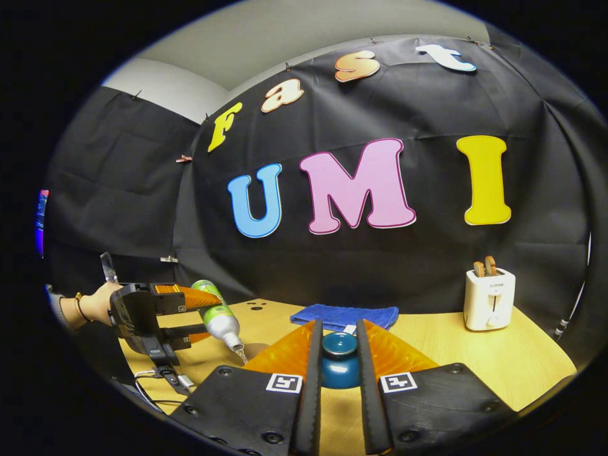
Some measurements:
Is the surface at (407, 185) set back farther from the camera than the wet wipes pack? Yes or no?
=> Wet wipes pack not found.
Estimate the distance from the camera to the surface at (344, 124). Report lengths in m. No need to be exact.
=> 0.66 meters.
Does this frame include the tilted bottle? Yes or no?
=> Yes.
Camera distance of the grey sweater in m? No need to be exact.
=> No grey sweater in this image.
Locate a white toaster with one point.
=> (489, 297)
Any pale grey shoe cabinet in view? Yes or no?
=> No.
